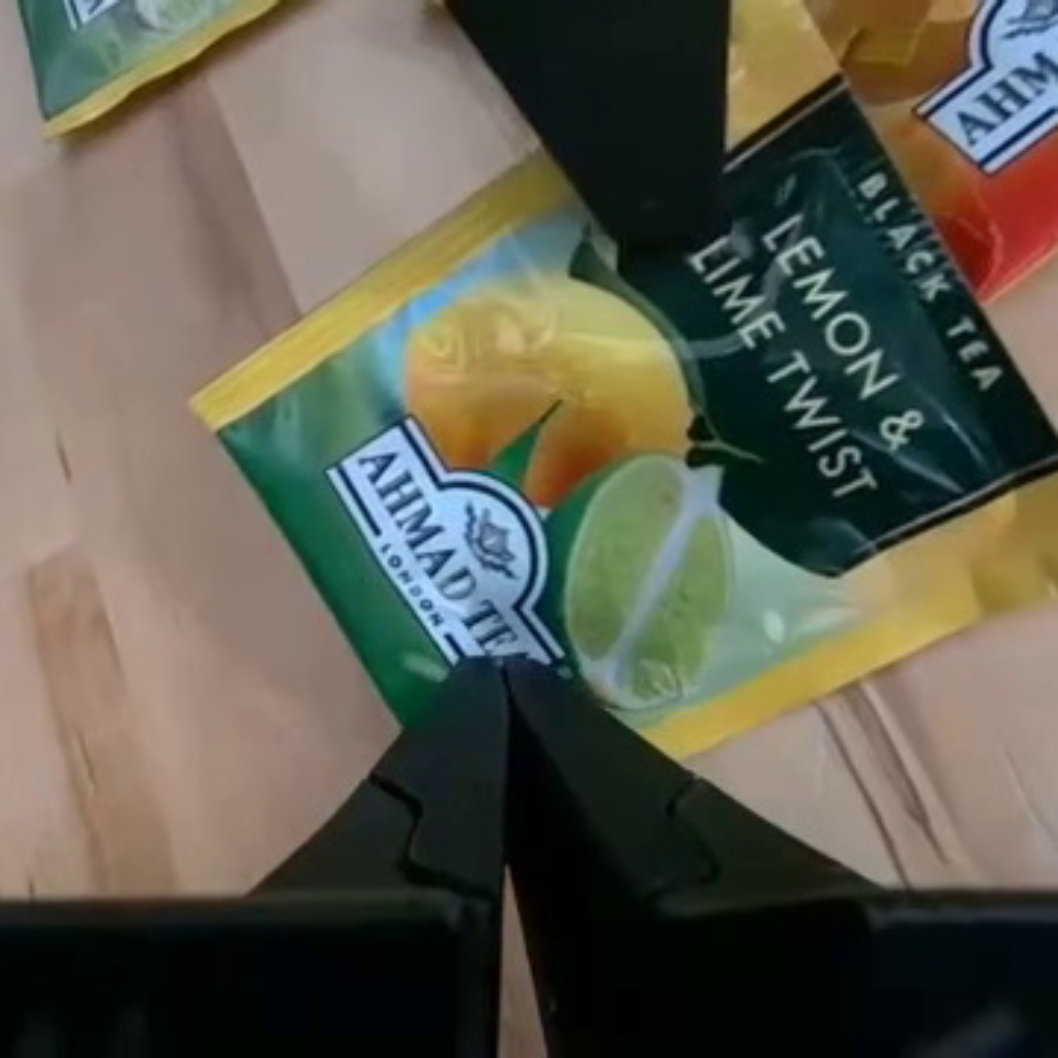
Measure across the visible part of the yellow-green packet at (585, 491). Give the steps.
Real span ≈ 8.0 cm
Endpoints: (348, 634), (955, 270)
Apparent span = sqrt((955 - 348)^2 + (634 - 270)^2) = 708 px
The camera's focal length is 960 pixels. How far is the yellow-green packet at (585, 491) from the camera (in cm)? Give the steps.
Distance = focal length * real span / apparent span = 960 * 8.0 / 708 = 10.8 cm
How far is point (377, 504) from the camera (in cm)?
11.8
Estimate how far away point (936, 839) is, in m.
0.096
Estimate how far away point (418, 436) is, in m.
0.118
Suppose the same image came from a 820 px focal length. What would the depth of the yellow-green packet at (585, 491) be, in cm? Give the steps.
Distance = focal length * real span / apparent span = 820 * 8.0 / 708 = 9.3 cm
